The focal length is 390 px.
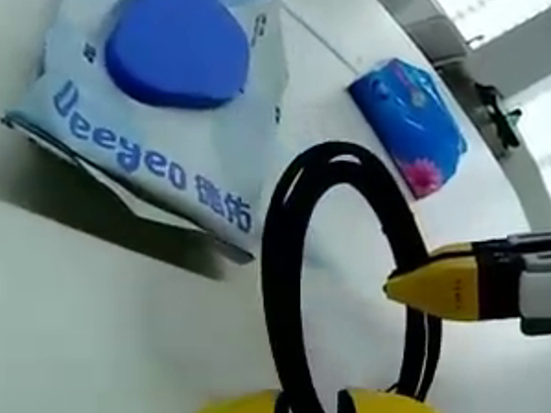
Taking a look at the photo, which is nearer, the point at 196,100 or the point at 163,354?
the point at 163,354

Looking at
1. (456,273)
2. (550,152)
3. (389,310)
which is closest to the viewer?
(456,273)

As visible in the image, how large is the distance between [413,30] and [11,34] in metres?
2.634

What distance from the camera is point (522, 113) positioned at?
7.702 ft

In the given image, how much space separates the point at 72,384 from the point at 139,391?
2.1 cm

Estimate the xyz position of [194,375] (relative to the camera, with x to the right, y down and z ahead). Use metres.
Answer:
(-0.028, 0.055, 0.119)

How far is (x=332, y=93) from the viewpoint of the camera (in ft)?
1.026

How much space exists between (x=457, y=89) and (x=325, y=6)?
237.4 centimetres

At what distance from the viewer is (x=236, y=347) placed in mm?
136

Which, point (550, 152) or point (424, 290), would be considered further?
point (550, 152)

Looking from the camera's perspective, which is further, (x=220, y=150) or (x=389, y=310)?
(x=389, y=310)

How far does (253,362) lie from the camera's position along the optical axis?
5.45 inches

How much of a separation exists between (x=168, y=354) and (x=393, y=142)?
287 millimetres

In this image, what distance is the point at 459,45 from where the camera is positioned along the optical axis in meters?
2.251

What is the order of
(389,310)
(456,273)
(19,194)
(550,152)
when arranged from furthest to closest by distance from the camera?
(550,152)
(389,310)
(456,273)
(19,194)

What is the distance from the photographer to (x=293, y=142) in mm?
230

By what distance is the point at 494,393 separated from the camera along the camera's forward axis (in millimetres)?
302

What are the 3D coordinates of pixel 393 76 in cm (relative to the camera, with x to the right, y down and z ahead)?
(10.9, -12.3, 34.2)

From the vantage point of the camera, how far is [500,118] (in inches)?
82.59

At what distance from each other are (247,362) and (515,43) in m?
3.425

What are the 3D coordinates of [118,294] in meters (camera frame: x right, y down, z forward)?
(-0.050, 0.027, 0.114)

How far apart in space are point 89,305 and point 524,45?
3418mm

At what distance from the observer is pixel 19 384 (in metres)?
0.078
